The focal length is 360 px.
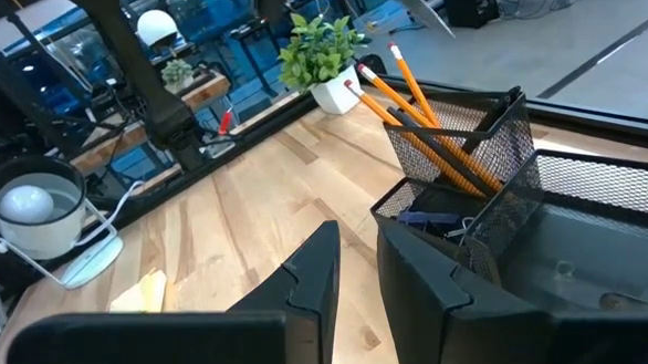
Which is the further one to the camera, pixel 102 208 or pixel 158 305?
pixel 102 208

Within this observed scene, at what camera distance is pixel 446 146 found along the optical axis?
27.9cm

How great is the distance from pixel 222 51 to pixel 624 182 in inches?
174.51

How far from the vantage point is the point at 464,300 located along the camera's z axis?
62 mm

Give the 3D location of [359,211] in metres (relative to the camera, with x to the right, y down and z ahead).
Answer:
(0.040, 0.033, 0.398)

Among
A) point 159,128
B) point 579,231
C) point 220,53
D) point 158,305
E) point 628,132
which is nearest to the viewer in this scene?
point 579,231

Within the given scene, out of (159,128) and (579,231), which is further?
(159,128)

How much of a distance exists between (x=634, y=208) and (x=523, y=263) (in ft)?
0.28

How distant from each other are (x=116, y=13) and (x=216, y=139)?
0.28 meters

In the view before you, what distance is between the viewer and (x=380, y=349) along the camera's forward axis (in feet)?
0.85

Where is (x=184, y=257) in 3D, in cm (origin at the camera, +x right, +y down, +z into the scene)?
(-18.7, 10.1, 48.5)

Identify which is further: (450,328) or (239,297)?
(239,297)

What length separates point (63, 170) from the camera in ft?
1.75

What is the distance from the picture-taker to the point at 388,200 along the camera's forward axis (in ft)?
1.14

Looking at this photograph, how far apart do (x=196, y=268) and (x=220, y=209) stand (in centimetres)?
12.1

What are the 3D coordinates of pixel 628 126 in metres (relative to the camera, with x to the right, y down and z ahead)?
(0.263, -0.048, 0.302)

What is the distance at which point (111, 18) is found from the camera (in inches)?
19.96

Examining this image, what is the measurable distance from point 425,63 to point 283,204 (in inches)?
112.86

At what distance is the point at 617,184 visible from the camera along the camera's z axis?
25.2cm

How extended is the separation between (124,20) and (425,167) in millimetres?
488

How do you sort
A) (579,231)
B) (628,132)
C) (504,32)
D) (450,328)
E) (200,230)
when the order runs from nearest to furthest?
1. (450,328)
2. (579,231)
3. (628,132)
4. (200,230)
5. (504,32)

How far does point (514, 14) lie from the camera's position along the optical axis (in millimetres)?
2964

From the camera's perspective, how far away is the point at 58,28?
12.065ft
